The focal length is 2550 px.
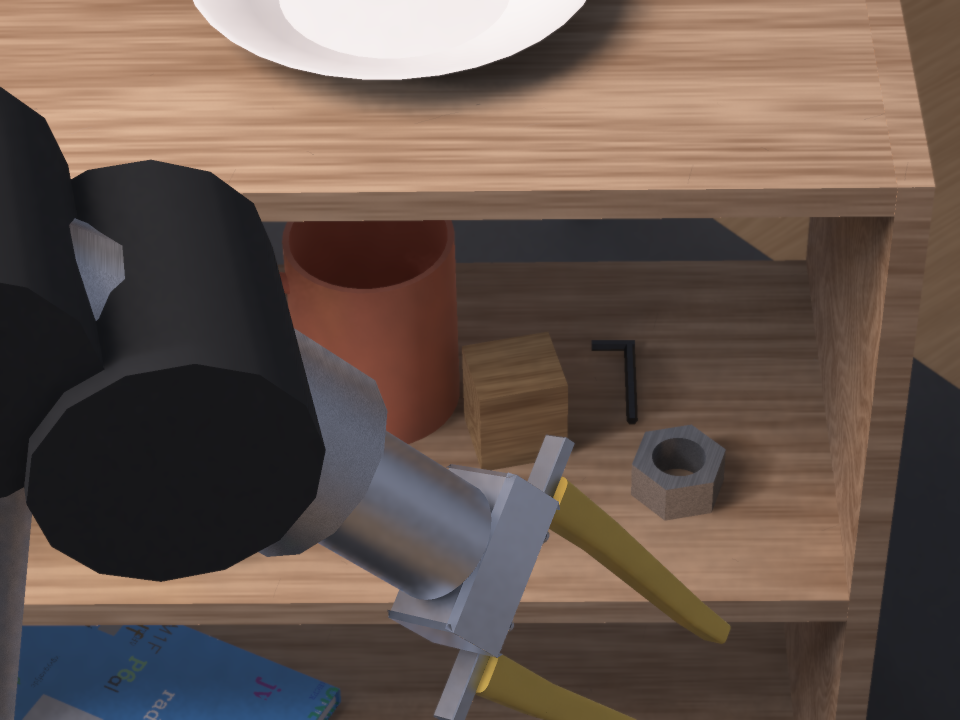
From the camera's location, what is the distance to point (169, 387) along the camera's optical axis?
2.409 feet

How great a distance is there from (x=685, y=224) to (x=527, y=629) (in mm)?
385

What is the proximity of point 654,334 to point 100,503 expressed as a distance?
1.777 ft

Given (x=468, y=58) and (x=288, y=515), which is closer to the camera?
(x=288, y=515)

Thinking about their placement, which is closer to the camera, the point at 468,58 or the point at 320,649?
the point at 468,58

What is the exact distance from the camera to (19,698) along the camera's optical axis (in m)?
1.386

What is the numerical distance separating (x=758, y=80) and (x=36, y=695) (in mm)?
588

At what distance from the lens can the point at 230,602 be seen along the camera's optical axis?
3.726 ft

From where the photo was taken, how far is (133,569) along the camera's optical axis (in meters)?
0.781

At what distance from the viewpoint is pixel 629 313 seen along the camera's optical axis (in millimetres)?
1271

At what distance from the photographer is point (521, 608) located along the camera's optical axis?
3.725 feet

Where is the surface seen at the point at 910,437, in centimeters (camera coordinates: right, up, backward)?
(26.3, -4.7, -155.6)

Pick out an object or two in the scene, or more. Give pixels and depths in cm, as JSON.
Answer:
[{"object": "hex key", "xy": [629, 371], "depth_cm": 123.4}, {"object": "block", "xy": [513, 398], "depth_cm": 116.5}]

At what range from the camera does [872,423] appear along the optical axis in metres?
1.054

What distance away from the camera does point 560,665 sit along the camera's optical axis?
4.629 feet

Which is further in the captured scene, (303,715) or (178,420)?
(303,715)

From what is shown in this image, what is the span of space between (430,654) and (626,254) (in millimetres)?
377

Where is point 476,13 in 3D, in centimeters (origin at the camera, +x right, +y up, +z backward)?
(-0.1, 14.3, -105.1)
